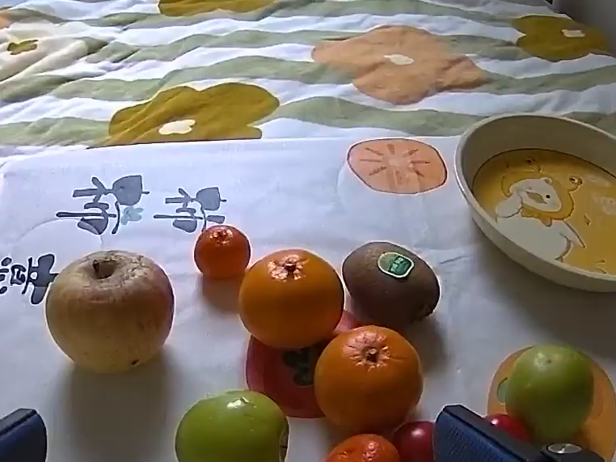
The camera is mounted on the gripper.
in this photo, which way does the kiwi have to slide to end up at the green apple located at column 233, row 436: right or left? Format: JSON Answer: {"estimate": "left"}
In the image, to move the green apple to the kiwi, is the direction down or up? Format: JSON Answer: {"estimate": "up"}
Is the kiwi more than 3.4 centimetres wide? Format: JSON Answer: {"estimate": true}
